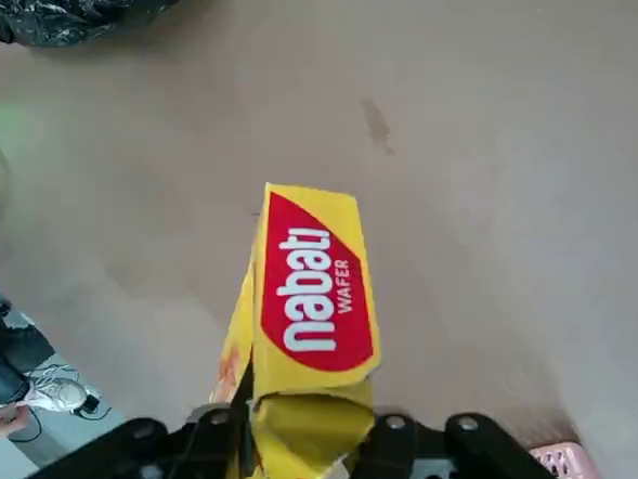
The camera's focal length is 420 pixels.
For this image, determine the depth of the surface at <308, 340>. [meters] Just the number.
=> 0.108
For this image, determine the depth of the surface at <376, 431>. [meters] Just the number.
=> 0.102
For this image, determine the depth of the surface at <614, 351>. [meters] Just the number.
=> 0.624
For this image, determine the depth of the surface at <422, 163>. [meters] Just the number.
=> 0.534
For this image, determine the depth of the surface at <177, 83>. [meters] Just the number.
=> 0.532
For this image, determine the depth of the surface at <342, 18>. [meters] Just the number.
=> 0.474
